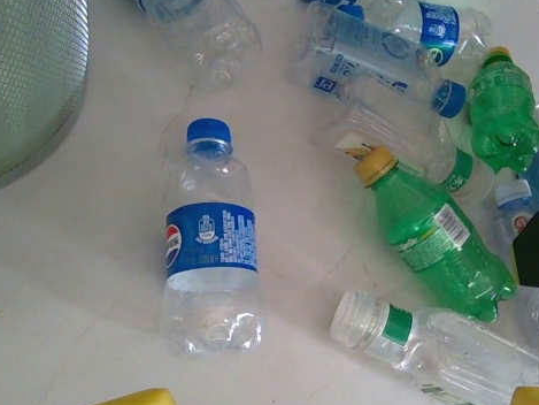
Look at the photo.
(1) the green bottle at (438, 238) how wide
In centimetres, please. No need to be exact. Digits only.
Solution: 6
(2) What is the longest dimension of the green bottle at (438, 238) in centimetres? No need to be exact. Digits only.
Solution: 16
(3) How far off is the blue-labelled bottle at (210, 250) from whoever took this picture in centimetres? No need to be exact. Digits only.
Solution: 26
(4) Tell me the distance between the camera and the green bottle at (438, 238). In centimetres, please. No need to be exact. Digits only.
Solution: 33
